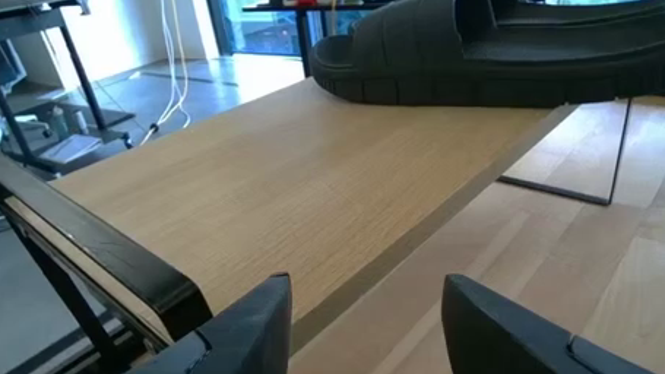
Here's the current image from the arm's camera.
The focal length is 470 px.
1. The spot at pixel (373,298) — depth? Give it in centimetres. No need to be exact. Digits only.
35
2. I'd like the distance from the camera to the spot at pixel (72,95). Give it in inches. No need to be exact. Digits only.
145
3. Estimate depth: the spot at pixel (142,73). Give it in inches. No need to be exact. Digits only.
172
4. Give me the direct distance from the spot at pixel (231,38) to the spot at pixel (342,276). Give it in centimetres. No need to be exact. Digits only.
431
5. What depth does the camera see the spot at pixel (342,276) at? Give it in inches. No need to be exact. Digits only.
6
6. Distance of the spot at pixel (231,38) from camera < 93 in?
no
